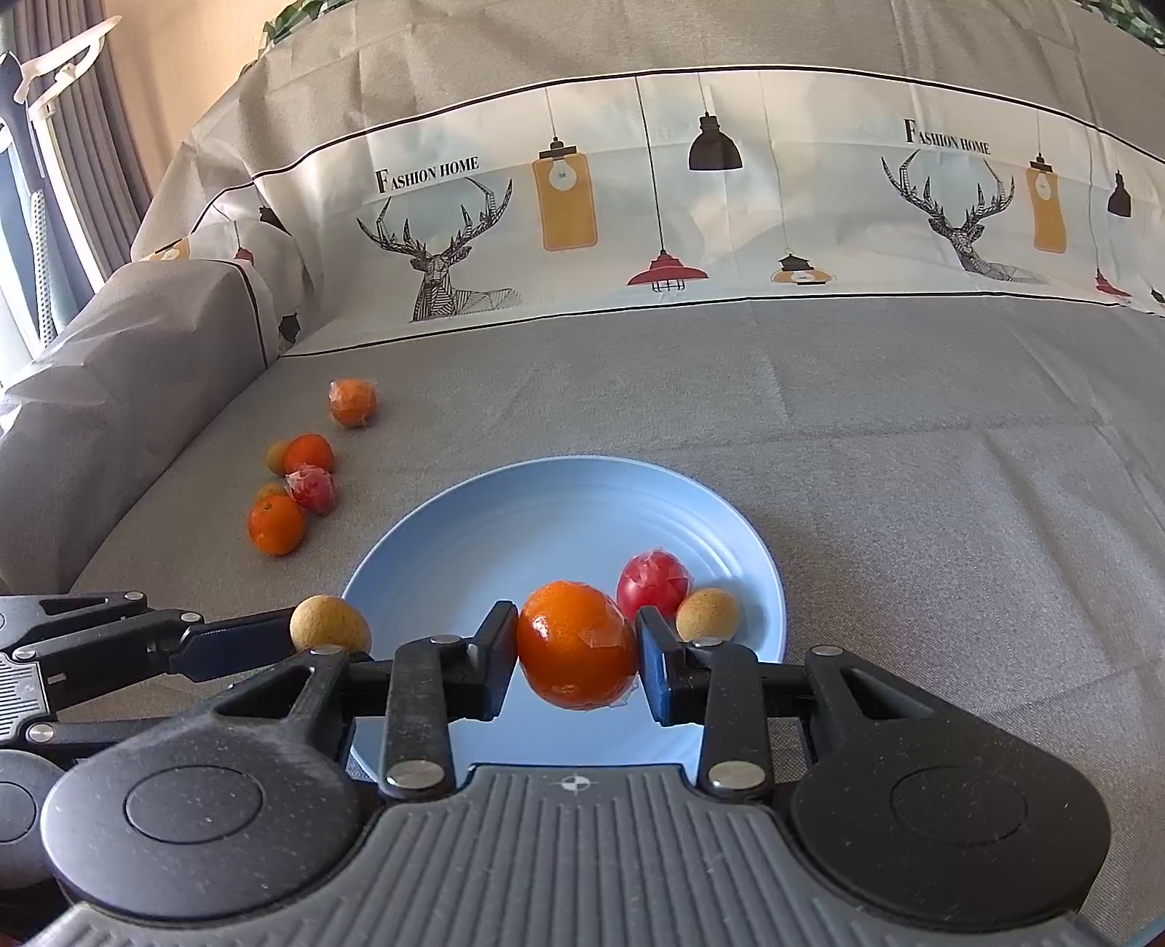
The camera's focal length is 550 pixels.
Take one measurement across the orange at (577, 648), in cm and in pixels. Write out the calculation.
Actual size ≈ 3.2 cm
Opposite edges: (577, 583), (577, 709)
Size in the image = 709 - 583 = 126 px
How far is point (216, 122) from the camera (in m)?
0.48
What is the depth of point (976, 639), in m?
0.19
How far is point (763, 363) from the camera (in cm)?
37.4
